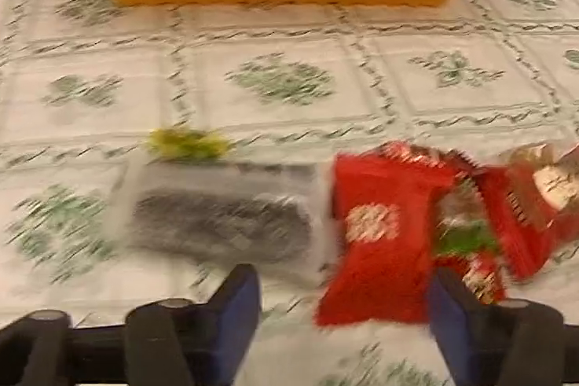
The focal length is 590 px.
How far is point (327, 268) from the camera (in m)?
0.201
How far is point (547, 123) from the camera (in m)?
0.300
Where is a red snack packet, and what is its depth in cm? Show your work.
Position in the image: (386, 196)
Endpoints: (376, 317), (396, 158)
Size in pixels = √((396 - 376)² + (317 - 158)²) = 160 px
True size ≈ 6.1 cm
Distance = focal length × true size / size in pixels = 590 × 6.1 / 160 = 22.5 cm
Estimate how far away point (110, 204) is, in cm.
22.3
